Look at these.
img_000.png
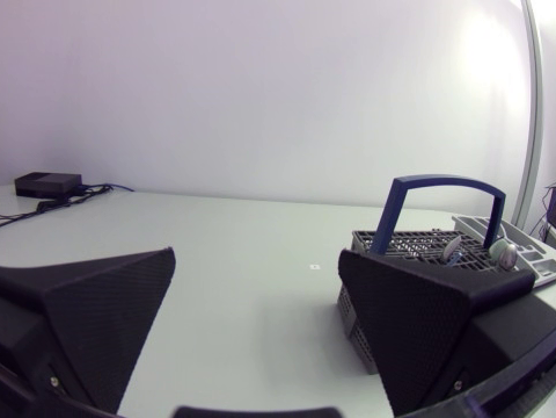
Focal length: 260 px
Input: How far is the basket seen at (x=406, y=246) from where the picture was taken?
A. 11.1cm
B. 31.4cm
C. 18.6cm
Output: B. 31.4cm
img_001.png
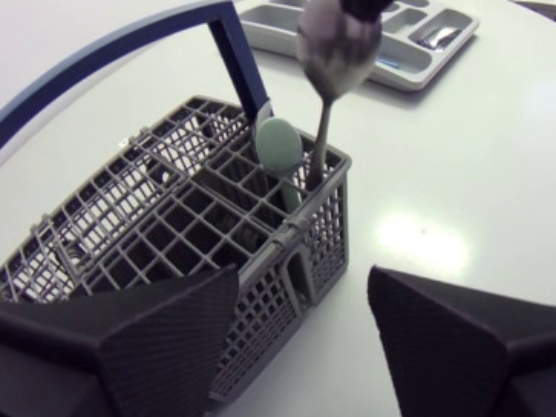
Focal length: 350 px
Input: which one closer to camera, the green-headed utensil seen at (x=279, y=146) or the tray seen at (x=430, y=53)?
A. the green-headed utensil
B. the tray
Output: A. the green-headed utensil
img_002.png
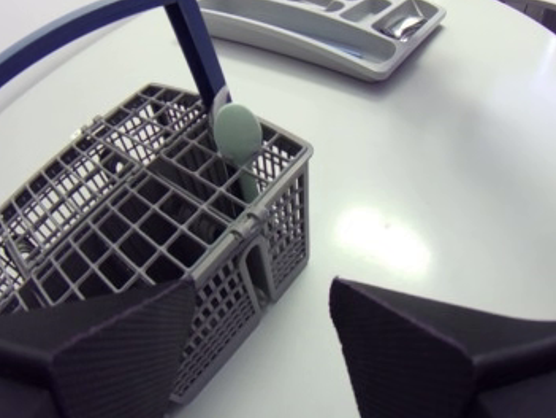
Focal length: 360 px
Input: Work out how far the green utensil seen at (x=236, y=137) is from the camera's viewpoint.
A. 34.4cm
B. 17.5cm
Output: B. 17.5cm
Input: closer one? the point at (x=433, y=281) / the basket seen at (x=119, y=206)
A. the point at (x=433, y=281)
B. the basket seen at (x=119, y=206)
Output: B. the basket seen at (x=119, y=206)
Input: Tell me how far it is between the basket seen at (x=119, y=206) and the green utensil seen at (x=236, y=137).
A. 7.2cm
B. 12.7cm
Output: A. 7.2cm
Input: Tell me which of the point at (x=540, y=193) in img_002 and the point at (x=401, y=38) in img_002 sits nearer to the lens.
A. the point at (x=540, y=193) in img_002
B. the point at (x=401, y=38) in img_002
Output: A. the point at (x=540, y=193) in img_002
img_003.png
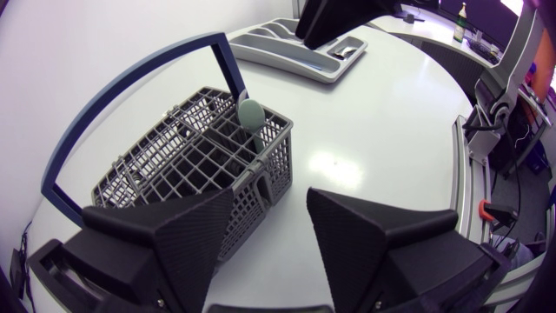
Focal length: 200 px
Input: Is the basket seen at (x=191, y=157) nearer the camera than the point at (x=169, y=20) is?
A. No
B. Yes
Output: B. Yes
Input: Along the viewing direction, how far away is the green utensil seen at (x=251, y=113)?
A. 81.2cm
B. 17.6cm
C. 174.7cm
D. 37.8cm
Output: B. 17.6cm
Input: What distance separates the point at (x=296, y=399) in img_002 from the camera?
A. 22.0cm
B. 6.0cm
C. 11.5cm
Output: A. 22.0cm
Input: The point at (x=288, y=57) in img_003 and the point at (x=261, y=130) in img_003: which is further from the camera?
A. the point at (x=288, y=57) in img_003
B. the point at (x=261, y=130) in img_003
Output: A. the point at (x=288, y=57) in img_003
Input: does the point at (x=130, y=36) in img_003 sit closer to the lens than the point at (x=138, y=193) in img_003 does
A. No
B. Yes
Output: A. No
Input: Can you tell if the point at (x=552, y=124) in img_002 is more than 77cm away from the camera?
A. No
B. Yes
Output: A. No
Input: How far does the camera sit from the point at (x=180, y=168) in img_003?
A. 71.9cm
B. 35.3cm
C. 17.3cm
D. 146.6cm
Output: C. 17.3cm
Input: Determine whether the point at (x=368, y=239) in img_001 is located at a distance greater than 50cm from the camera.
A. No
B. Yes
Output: A. No
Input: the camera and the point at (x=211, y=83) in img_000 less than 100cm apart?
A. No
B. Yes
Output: B. Yes
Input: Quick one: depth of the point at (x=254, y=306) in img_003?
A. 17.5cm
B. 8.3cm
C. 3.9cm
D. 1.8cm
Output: A. 17.5cm
